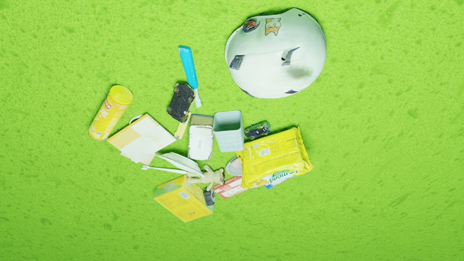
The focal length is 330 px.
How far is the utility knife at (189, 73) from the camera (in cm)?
98.8
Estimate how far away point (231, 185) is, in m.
1.32
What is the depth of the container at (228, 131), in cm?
108.7
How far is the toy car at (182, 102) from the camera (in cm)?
103.2
